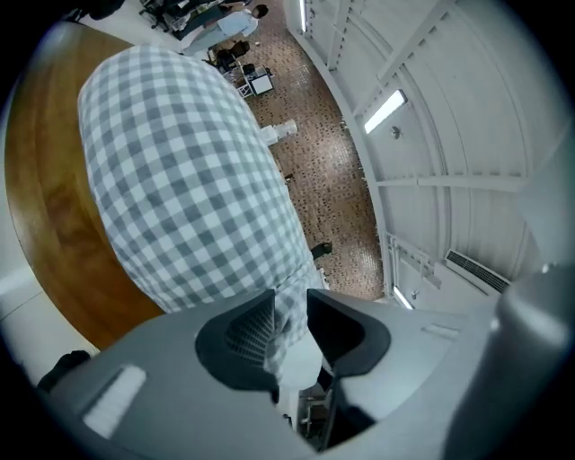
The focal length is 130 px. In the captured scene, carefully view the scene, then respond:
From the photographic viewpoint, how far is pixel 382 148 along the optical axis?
2388 mm

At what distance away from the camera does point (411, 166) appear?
1833 mm

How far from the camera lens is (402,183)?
6.732 feet

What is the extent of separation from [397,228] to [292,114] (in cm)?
362.4

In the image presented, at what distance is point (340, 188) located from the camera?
2998mm

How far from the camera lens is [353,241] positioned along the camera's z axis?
335.2cm

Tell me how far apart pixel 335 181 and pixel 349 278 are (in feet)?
9.205

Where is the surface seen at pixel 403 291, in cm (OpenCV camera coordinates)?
(332.0, 192.4, 302.3)

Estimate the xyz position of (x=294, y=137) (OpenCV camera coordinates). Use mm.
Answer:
(120, -1954, 2754)

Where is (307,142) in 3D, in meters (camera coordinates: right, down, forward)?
(0.420, -1.848, 2.763)

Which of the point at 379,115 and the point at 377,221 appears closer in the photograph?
the point at 379,115

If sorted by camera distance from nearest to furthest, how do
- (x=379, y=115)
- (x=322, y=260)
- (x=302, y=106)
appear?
(x=379, y=115) < (x=302, y=106) < (x=322, y=260)

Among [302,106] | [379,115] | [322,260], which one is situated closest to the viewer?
[379,115]

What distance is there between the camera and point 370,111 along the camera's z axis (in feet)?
6.942

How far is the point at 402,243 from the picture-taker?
259.4cm

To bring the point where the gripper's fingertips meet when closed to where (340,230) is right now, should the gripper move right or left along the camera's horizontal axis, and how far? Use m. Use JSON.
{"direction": "right", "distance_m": 1.291}

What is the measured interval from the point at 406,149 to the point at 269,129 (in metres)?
2.578

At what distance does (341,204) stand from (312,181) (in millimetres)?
894

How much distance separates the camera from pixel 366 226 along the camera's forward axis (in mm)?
3225

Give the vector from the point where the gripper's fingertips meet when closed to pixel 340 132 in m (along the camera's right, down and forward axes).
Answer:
(1.174, -2.161, 2.537)

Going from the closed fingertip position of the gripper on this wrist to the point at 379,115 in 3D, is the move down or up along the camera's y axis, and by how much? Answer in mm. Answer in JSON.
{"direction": "up", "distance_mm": 1739}

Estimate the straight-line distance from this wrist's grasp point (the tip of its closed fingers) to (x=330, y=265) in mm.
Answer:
3803

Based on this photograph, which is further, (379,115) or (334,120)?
(334,120)

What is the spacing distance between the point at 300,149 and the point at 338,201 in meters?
1.475

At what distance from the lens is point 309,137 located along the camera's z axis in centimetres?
273.4

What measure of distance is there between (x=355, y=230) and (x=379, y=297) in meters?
2.865

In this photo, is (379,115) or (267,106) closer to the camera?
(379,115)
